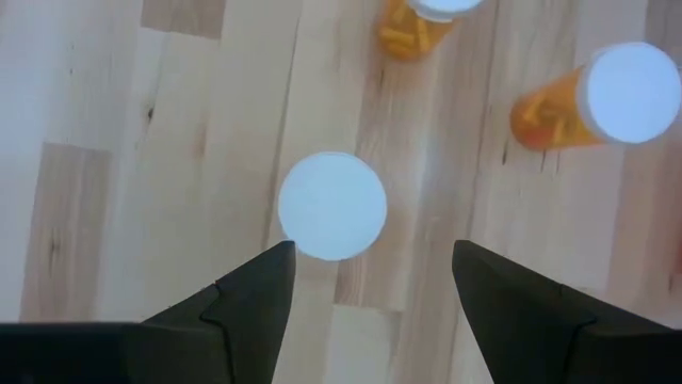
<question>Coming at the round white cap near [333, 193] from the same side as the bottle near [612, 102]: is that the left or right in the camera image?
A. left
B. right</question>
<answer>B</answer>
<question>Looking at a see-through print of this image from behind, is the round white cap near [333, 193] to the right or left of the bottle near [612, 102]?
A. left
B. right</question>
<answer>B</answer>
